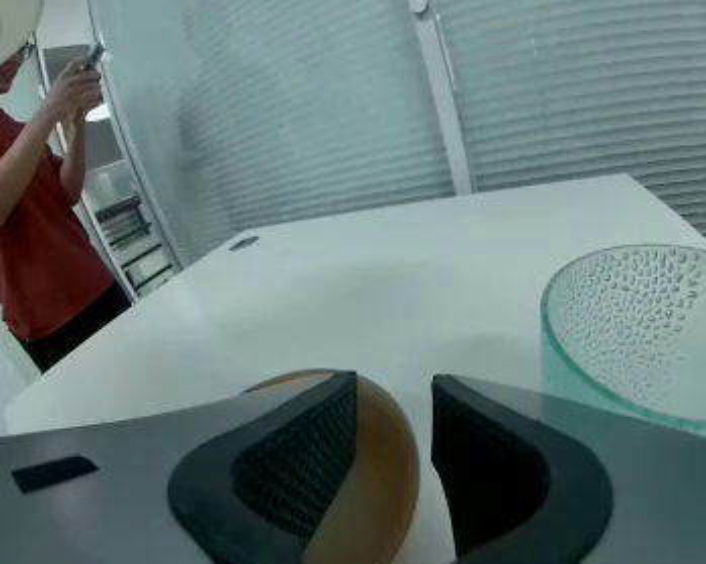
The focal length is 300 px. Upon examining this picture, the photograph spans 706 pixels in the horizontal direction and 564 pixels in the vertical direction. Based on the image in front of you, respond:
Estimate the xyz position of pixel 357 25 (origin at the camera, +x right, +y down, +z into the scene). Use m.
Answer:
(-0.004, -0.467, 0.438)

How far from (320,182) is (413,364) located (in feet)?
1.824

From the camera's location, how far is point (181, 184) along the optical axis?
2.961 feet

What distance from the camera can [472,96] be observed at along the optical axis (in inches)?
16.84

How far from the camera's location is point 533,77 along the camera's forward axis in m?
0.366

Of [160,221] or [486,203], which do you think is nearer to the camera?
[486,203]

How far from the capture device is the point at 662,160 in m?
0.332

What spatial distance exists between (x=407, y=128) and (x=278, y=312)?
0.412 meters

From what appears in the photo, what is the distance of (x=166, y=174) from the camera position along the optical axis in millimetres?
911

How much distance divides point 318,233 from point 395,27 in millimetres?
395

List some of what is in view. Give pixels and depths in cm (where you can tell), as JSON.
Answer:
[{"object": "clear dimpled glass bowl", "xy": [678, 336]}, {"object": "brown dish", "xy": [369, 512]}, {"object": "white table", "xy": [409, 273], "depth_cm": 30.6}]

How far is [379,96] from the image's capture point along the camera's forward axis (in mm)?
503

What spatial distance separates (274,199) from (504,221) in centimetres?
59.9

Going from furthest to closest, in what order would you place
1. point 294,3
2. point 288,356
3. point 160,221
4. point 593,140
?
point 160,221
point 294,3
point 593,140
point 288,356

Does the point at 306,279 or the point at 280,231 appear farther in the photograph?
the point at 280,231

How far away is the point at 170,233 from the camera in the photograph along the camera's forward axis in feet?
3.550

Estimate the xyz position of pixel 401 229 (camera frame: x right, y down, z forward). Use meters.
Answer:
(0.066, -0.071, 0.408)

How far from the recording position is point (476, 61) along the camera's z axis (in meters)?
0.391
